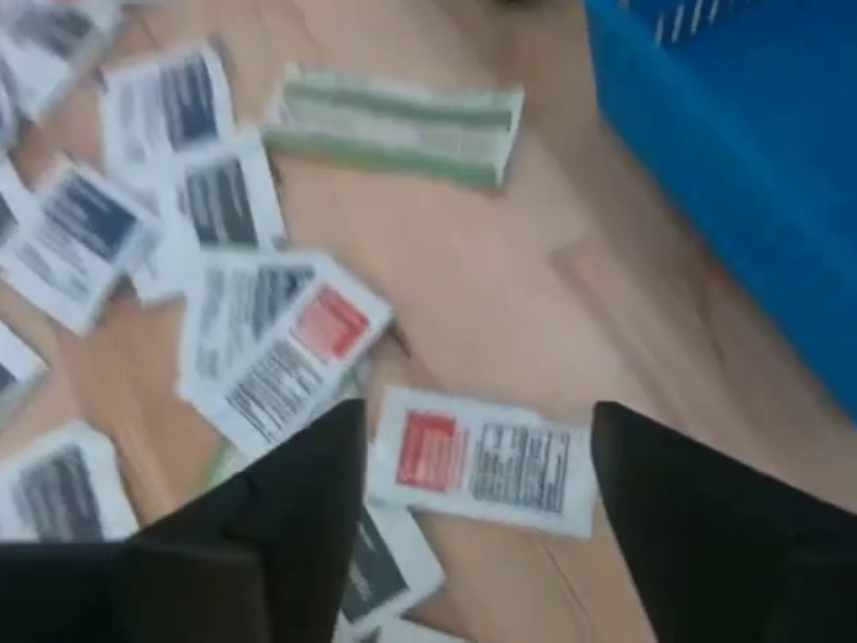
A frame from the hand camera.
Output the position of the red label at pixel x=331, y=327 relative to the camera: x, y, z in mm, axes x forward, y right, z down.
(181, -29, 1)
